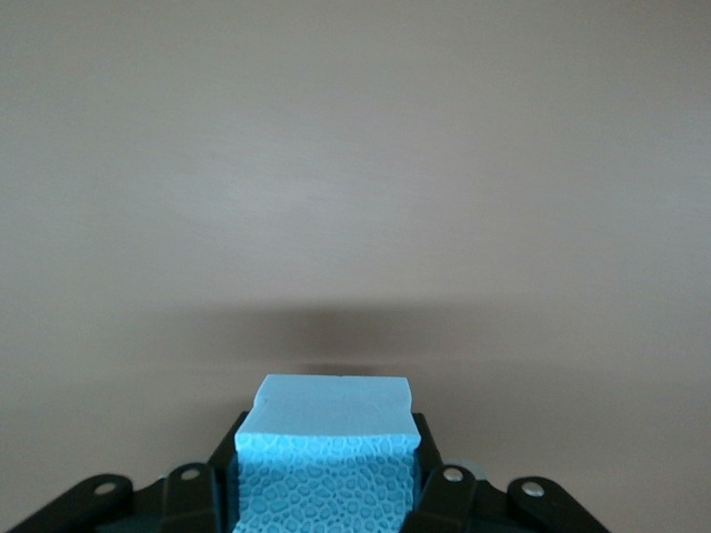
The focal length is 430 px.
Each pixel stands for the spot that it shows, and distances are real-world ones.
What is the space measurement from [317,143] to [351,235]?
0.053m

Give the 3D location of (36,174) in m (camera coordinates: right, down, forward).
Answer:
(-0.166, -0.050, 0.219)

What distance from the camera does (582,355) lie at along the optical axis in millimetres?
250

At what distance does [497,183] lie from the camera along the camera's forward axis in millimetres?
240

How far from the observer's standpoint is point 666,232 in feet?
0.821

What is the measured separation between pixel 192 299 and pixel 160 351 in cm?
3.3

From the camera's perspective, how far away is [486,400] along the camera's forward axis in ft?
0.809

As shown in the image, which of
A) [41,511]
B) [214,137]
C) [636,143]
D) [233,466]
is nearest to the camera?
[41,511]

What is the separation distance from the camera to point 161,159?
0.735 ft

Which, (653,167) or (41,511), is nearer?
(41,511)

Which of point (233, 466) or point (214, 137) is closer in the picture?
point (233, 466)

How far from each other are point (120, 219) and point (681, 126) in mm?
318

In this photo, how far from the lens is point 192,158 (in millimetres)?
225

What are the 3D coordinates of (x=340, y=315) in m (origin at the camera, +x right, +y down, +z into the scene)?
(-0.010, 0.024, 0.237)

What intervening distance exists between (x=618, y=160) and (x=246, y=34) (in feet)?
0.715

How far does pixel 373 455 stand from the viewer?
0.434ft

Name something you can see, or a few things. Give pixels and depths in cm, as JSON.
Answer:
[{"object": "blue block", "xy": [326, 466], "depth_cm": 13.1}]

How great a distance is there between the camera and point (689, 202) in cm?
25.1
